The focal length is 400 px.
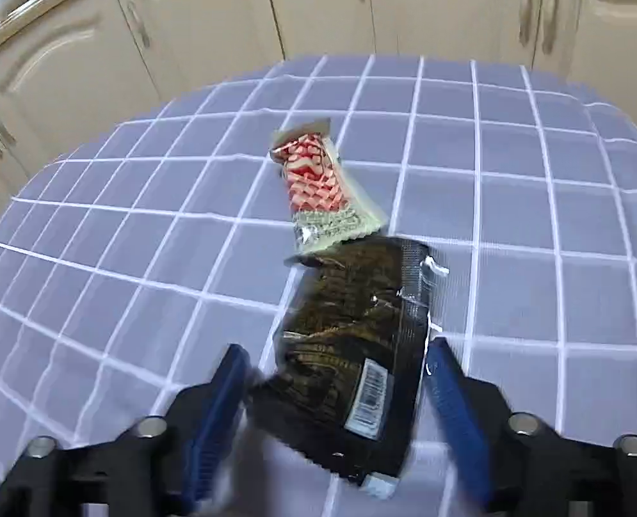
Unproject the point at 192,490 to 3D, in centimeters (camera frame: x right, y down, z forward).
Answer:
(-2.5, 4.6, 6.6)

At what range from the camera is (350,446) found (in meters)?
0.102

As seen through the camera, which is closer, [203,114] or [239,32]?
[203,114]

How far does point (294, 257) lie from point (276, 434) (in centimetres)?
6.8

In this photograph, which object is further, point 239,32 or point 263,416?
point 239,32

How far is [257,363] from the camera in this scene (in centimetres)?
13.1

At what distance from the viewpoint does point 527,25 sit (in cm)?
54.3

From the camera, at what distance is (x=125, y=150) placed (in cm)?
22.8

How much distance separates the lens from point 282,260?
0.154 m

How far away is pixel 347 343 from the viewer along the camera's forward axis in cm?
11.5

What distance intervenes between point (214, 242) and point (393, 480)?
0.117 metres

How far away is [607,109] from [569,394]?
0.174m

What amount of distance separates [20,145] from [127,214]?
2.979 feet

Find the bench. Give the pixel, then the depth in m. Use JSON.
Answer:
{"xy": [623, 253], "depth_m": 0.124}

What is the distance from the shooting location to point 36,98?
0.730m

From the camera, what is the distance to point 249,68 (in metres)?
1.126

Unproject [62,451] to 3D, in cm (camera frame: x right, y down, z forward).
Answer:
(-5.9, 4.4, 6.8)
